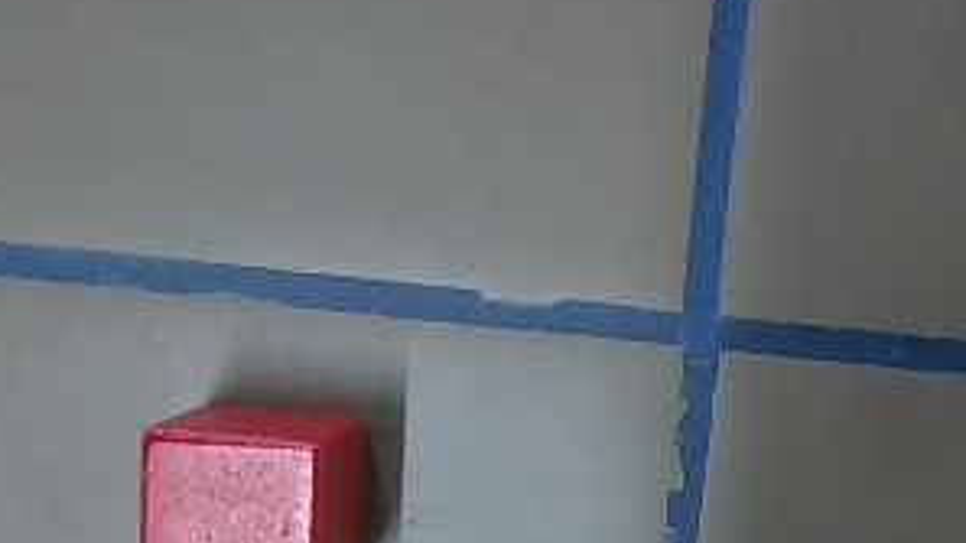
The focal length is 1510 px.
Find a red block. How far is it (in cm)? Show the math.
Position in the image: (255, 489)
Opposite edges: (140, 505), (364, 519)
Size in the image = √((364 - 140)² + (519 - 505)²) = 224 px
Physical size ≈ 6.2 cm
Depth = focal length × physical size / size in the image = 1510 × 6.2 / 224 = 41.8 cm
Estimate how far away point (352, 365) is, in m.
0.435
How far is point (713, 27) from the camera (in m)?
0.413
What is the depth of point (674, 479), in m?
0.435
